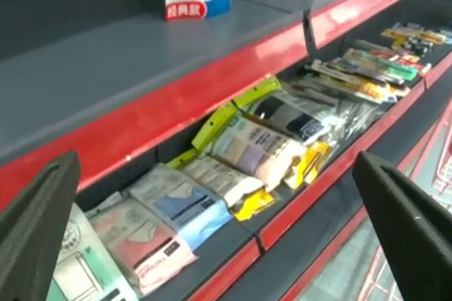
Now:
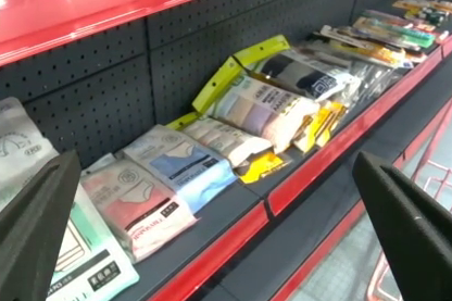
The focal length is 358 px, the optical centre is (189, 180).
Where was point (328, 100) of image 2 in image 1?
[315, 141]
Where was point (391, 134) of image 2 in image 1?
[380, 155]
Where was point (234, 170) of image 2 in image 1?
[229, 208]
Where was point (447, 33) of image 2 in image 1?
[429, 65]
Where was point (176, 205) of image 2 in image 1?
[177, 245]
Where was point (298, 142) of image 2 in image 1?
[287, 180]
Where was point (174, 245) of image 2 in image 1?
[176, 280]
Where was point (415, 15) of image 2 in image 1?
[401, 46]
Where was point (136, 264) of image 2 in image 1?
[142, 299]
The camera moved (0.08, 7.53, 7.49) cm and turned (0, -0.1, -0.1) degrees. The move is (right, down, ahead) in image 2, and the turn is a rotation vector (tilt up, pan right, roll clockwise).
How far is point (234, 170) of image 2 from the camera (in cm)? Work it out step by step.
In image 1: (229, 208)
Lens distortion: small
Corrected for the turn = (229, 208) rotated by (0, 0.1, 0.1) degrees = (230, 208)
Parallax in y = 208 − 170 = 38 px
Pixels from centre = 208 − 180 = 28 px
Depth = (focal length × move down − pixels from centre × move ahead) ÷ parallax = (358 × 7.53 − 28 × 7.49) ÷ 38 = (2695.74 − 209.72) ÷ 38 = 2486.02 ÷ 38 = 65.4 cm
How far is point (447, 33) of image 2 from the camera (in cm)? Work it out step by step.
In image 1: (429, 65)
Lens distortion: too large to triangulate
Depth by eye ≈ 106.8 cm
